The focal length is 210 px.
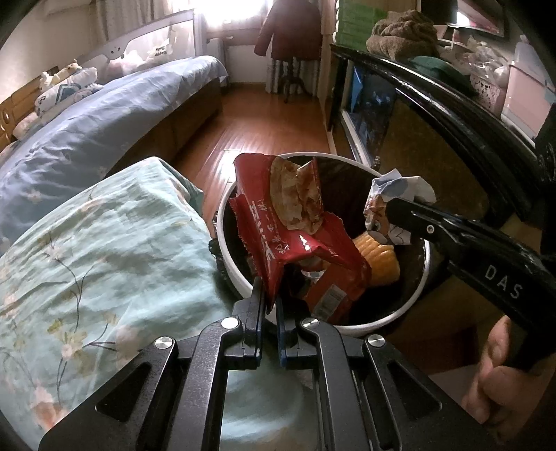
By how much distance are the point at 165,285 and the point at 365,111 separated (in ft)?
2.585

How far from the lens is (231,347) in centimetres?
7.0

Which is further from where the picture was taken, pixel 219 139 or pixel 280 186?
pixel 219 139

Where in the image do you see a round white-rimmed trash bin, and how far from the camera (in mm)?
[422,277], 140 mm

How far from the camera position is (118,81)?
105.3 cm

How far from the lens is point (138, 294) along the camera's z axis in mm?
160

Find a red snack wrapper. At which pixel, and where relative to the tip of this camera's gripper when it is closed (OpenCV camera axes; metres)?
(295, 222), offset (0.014, -0.038, -0.022)

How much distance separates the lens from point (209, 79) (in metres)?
1.150

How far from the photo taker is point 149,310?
150mm

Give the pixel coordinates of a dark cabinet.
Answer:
(434,103)

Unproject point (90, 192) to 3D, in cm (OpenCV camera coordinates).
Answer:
(-27.6, -5.5, 24.6)

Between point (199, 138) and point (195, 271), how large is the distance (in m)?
1.319

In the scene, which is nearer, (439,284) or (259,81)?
(439,284)

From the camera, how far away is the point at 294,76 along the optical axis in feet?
5.775

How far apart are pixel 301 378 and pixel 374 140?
1.975 ft

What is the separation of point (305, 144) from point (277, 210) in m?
1.273

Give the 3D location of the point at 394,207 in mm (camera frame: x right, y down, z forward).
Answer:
(81, -13, 120)

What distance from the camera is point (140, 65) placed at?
121.4 centimetres

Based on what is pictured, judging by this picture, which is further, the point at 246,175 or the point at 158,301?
the point at 158,301

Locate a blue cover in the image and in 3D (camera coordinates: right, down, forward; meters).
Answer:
(104, 125), at (-0.522, -0.328, 0.476)

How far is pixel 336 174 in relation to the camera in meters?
0.248

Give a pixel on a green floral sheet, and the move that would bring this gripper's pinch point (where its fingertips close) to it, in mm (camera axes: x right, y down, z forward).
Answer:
(104, 250), offset (-179, -10, 54)
